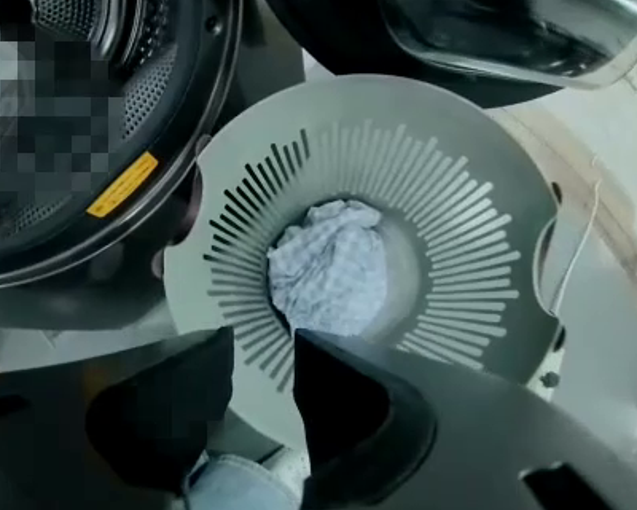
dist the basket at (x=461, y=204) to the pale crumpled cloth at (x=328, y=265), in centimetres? 19.3 cm
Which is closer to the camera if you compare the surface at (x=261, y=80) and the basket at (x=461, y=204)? The surface at (x=261, y=80)
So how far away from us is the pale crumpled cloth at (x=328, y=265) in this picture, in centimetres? 34.5 cm
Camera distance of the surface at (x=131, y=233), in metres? 0.259 m
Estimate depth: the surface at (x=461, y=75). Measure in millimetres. 166 mm
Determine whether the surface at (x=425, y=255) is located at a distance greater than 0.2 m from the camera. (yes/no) Yes
